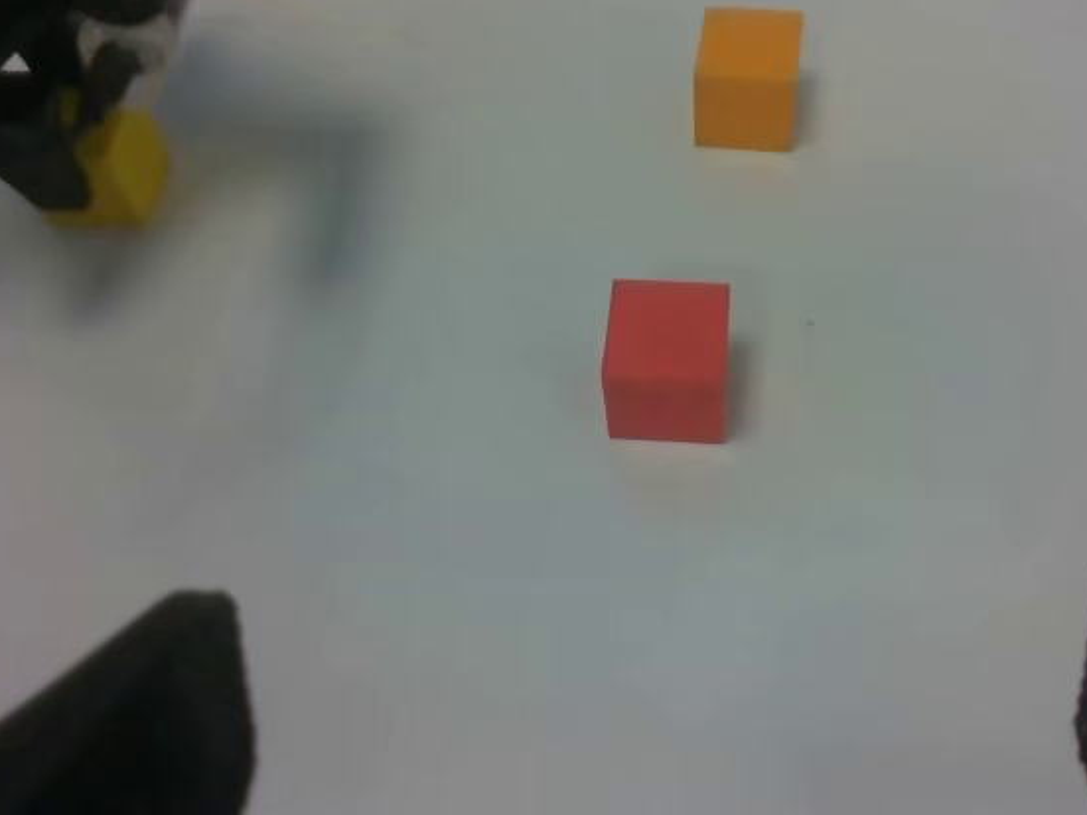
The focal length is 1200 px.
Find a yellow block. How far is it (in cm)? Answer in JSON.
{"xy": [125, 158], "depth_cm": 46.9}
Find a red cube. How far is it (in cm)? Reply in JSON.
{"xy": [663, 370], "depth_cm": 38.5}
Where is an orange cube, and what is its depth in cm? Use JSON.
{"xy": [752, 46], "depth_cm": 47.7}
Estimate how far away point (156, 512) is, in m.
0.401
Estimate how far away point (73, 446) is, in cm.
41.7
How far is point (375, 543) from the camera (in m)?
0.391
